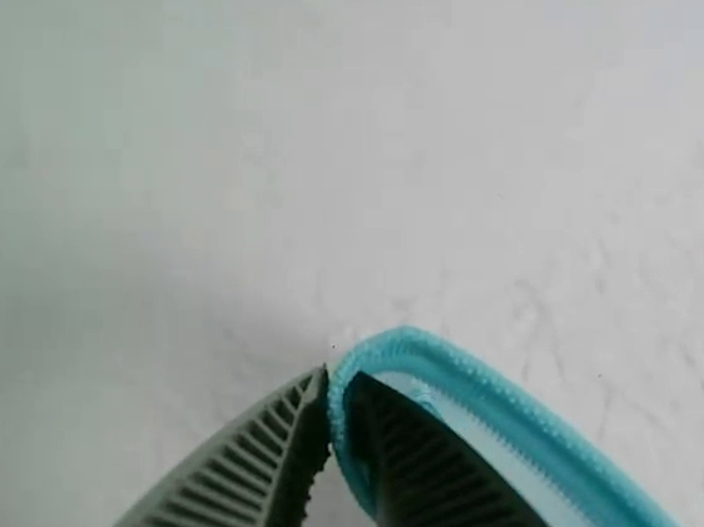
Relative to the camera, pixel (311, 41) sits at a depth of 37.2 cm.
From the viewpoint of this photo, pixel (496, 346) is 31.7 cm away.
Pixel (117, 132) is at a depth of 36.3 cm.
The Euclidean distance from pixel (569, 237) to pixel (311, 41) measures 20.6 cm.
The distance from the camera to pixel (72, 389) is 32.4 cm.
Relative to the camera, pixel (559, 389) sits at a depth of 30.9 cm.
